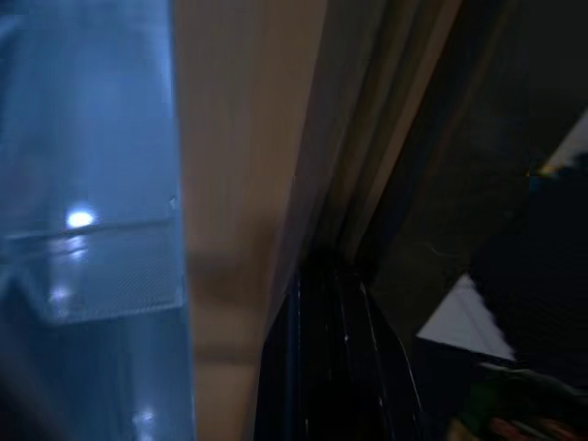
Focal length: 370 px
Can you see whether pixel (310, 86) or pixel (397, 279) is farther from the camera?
pixel (397, 279)
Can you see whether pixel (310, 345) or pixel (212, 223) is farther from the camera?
pixel (212, 223)
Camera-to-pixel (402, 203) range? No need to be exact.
8 centimetres
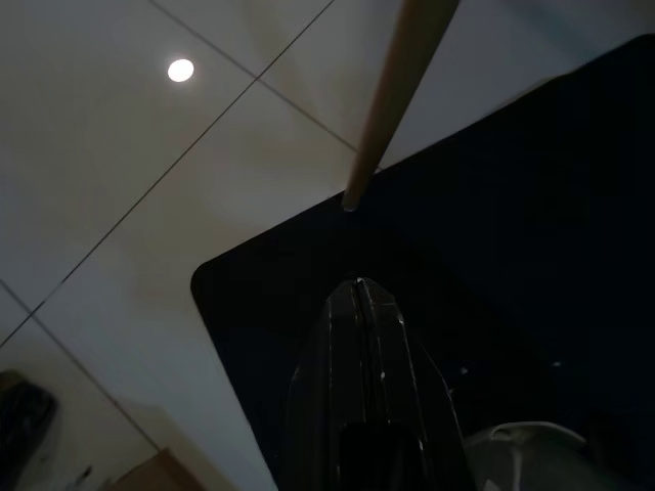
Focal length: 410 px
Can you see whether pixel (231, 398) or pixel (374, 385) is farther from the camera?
pixel (231, 398)
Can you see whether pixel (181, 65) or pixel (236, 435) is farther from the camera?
pixel (181, 65)
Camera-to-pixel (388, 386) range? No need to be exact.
7 centimetres
